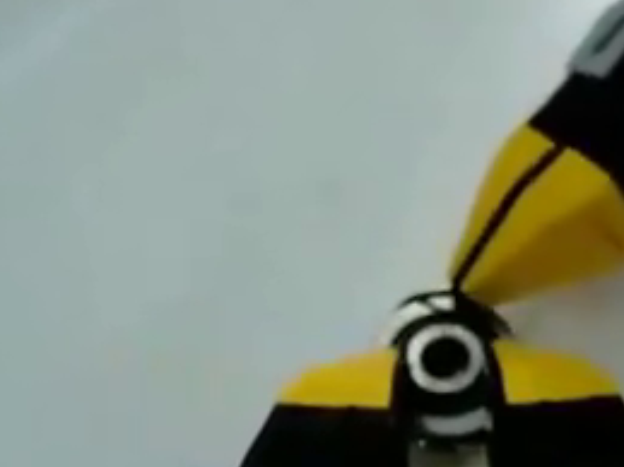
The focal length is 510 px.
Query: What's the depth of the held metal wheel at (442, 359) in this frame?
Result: about 12.2cm
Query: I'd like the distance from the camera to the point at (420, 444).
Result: about 13.5cm
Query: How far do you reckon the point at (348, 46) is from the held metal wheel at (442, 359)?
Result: about 19.4cm
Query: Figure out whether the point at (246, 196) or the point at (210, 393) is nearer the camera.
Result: the point at (210, 393)
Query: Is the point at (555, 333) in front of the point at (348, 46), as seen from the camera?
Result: yes
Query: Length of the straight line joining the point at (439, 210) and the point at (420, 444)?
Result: about 8.6cm
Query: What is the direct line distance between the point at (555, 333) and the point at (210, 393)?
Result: about 11.0cm
